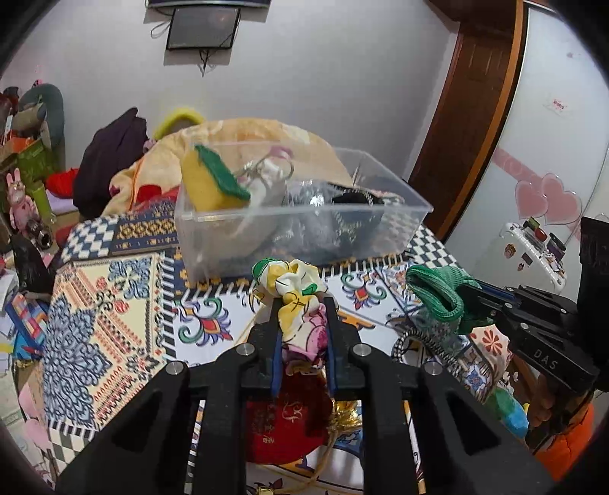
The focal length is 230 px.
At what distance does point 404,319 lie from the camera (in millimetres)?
204

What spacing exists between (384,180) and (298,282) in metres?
0.241

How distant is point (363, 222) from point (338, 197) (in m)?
0.070

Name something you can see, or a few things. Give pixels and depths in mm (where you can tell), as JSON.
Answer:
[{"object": "yellow floral cloth pouch", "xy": [293, 284], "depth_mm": 118}, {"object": "clear plastic bin", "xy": [400, 225]}, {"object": "yellow-green sponge", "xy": [213, 181], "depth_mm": 158}, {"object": "black-and-white cord", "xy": [430, 342]}]

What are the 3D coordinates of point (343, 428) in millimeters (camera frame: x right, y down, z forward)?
(24, 114, 111)

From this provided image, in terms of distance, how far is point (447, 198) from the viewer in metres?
1.850

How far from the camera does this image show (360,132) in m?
1.767

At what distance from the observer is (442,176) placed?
1864 millimetres

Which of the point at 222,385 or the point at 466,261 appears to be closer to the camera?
the point at 222,385

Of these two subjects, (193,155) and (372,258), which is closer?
(193,155)

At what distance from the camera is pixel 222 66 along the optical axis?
40.93 inches

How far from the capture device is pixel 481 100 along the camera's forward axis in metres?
1.264

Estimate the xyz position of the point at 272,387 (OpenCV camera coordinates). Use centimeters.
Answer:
(-1.0, 4.5, 6.3)

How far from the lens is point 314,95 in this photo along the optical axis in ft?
4.630

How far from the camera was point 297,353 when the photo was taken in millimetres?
84

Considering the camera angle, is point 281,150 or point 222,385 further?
point 281,150

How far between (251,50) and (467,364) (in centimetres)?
164.6

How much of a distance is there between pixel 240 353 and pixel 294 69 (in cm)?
166.1
